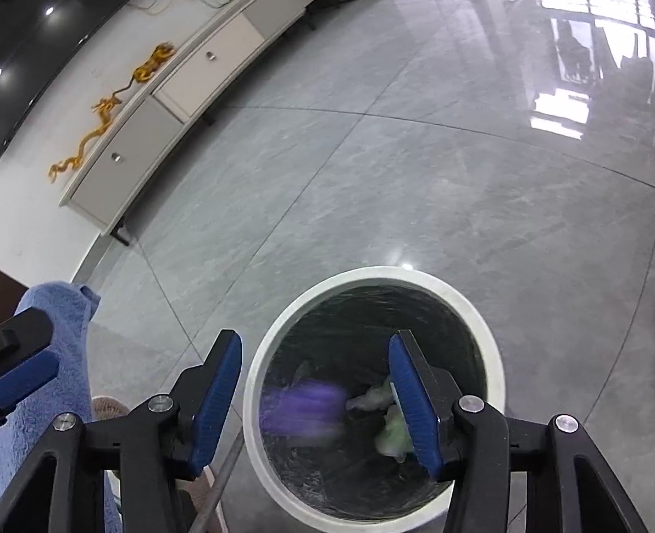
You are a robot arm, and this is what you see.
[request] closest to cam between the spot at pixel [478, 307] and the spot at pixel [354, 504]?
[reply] The spot at pixel [354, 504].
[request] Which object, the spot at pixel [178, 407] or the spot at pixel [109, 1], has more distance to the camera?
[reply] The spot at pixel [109, 1].
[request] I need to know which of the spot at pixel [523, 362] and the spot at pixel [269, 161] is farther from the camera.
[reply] The spot at pixel [269, 161].
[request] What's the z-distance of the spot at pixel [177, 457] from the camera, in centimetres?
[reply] 6.6 centimetres.
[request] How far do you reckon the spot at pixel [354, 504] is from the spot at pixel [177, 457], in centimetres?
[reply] 26.4 centimetres.
